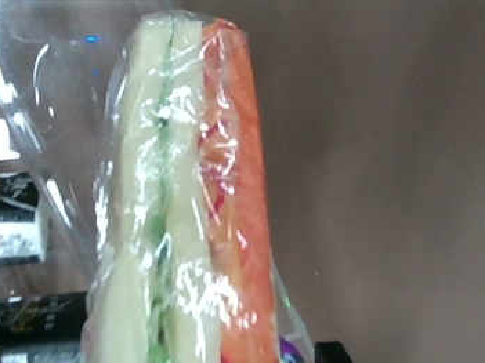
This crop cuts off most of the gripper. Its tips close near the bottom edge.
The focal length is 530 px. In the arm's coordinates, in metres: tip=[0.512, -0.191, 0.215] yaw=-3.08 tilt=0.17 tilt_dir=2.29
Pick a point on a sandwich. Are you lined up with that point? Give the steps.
Sandwich: pixel (184, 247)
Spot straight below the gripper: (163, 347)
Offset right in the image ~ 0.007 m
Offset up in the image ~ 0.030 m
Image right, in the arm's axes = (cos(yaw), sin(yaw)) = (cos(-3.08), sin(-3.08)) = (-0.998, -0.062)
Image up, in the arm's axes = (-sin(yaw), cos(yaw)) = (0.062, -0.998)
Move = offset right * image right + offset up * image up = 0.007 * (-0.998, -0.062) + 0.030 * (0.062, -0.998) = (-0.005, -0.030) m
Goal = tip + move = (0.512, -0.191) + (-0.005, -0.030) = (0.507, -0.221) m
Length of the move = sqrt((-0.005)**2 + (-0.030)**2) = 0.030 m
Lined up (within 0.02 m)? 0.030 >= 0.02, so no
